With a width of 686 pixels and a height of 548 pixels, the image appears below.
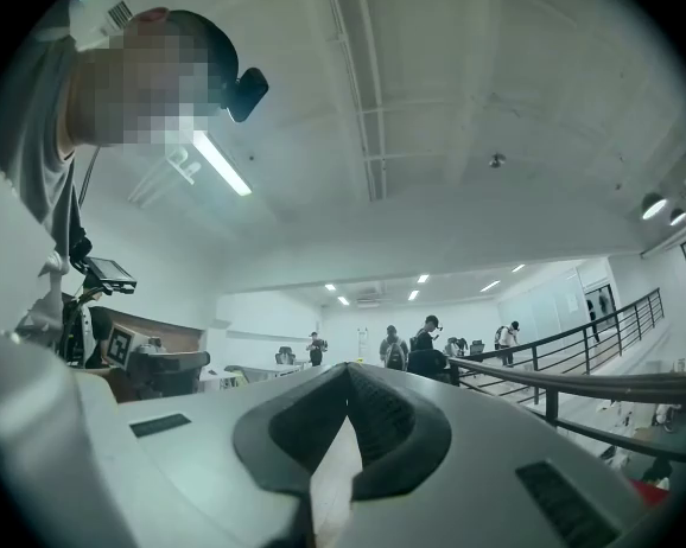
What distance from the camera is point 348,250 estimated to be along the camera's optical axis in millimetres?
2878

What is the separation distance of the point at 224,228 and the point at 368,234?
288.5cm

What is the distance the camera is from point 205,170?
2107 mm

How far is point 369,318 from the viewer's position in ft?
21.484

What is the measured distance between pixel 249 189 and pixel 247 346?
351.8 cm

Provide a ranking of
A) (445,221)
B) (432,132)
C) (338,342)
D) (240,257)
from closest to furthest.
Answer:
(432,132), (445,221), (240,257), (338,342)

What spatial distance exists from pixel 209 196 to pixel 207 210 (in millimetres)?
384

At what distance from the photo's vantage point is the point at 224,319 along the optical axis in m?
3.229

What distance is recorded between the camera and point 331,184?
2742mm

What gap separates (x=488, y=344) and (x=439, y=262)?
19.222ft

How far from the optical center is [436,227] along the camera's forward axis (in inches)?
106.56

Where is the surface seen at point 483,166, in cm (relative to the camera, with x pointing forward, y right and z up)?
(234.3, 241.0, 188.1)

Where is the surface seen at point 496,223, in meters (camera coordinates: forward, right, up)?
(2.467, 2.650, 0.895)

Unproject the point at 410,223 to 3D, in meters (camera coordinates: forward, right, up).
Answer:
(2.812, 1.109, 0.844)

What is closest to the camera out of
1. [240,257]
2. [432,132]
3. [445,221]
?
[432,132]

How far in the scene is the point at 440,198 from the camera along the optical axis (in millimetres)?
2815

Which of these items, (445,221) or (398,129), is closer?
(398,129)

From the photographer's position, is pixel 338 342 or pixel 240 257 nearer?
pixel 240 257

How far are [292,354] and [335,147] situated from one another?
4947 mm

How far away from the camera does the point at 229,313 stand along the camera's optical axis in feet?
11.046

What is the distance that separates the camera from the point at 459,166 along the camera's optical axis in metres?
2.418

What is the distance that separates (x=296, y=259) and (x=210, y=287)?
6.213 feet
